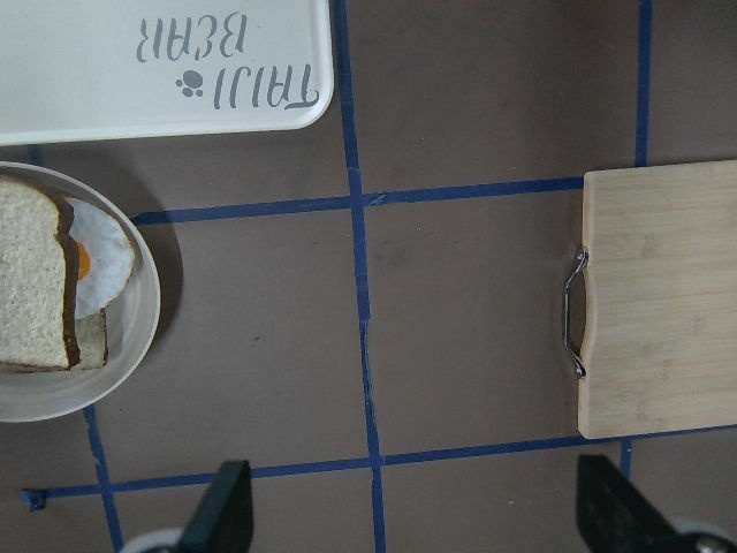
Reaching the bread seen at (39,256) means the fingers travel 9.9 inches left, 1.9 inches up and 9.0 inches forward.
